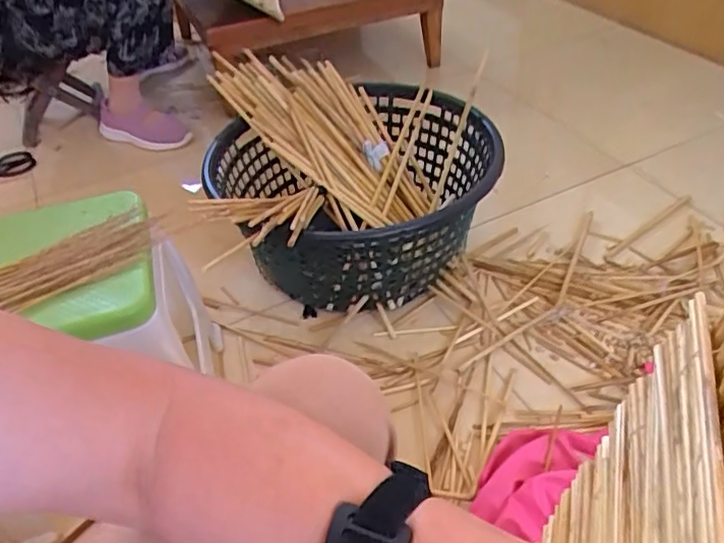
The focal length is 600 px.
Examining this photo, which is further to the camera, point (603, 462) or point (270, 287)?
point (270, 287)

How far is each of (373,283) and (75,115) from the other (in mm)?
1084

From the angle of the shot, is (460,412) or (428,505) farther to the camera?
(460,412)

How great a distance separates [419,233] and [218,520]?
0.67m

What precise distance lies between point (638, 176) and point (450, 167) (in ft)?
1.49

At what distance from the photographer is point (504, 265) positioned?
1.15 meters

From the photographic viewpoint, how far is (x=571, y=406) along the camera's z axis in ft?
2.97

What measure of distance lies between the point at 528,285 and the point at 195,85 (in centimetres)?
124.5

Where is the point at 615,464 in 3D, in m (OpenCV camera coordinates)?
(0.211, 0.160, 0.497)

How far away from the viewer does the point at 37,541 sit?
30.53 inches

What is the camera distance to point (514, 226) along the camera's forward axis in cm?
129.4

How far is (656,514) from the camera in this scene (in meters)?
0.39

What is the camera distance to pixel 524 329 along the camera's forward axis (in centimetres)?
100.6

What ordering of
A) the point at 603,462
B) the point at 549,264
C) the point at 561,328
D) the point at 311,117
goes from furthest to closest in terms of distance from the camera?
1. the point at 311,117
2. the point at 549,264
3. the point at 561,328
4. the point at 603,462

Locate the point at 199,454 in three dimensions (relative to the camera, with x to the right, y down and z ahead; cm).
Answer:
(-7.8, 8.8, 28.7)

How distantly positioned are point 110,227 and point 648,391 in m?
0.61

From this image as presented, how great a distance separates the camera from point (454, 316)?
3.432 feet

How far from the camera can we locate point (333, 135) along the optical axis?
1247 millimetres

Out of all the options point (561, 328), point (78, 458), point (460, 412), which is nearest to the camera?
point (78, 458)

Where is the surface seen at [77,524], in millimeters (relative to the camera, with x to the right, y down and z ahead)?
(-376, 334, 789)

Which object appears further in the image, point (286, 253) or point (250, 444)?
point (286, 253)

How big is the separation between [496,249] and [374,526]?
0.98 m

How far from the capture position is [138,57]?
4.550 ft
